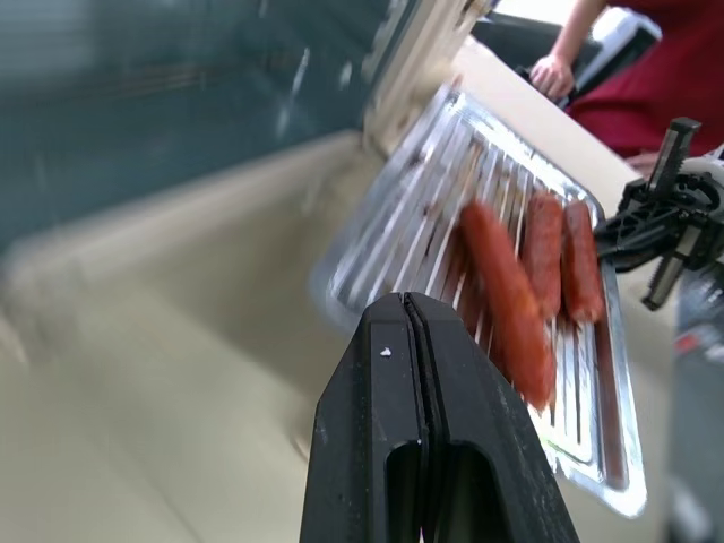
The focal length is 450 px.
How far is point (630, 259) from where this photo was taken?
0.258m

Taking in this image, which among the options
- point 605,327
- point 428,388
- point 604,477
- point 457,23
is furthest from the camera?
point 457,23

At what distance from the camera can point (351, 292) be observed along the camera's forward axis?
0.524 feet

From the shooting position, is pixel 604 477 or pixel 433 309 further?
pixel 604 477

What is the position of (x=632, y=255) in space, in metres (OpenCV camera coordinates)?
(0.157, -0.011, 0.257)

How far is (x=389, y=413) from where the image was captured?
0.061 metres

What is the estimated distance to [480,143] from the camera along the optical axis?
275 millimetres

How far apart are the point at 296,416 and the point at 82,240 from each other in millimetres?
120

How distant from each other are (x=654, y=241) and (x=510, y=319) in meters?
0.144

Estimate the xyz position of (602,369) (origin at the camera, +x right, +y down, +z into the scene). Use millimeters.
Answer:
(110, 44, 203)

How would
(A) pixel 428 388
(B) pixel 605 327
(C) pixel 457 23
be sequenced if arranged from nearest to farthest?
1. (A) pixel 428 388
2. (B) pixel 605 327
3. (C) pixel 457 23

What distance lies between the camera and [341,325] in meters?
0.139

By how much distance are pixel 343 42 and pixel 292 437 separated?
0.240 metres

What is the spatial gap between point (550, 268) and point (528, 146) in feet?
0.399

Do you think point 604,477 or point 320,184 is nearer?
point 604,477

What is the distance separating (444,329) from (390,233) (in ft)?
0.394

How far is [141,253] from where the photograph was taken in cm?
20.7

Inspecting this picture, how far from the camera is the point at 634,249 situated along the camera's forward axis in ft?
0.836

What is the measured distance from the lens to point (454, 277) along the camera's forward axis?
200 mm

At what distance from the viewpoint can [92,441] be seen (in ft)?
0.555

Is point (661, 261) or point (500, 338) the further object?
point (661, 261)

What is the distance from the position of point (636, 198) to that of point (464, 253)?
0.150 m

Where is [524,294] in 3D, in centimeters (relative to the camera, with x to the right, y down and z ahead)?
(6.6, 0.8, 18.2)
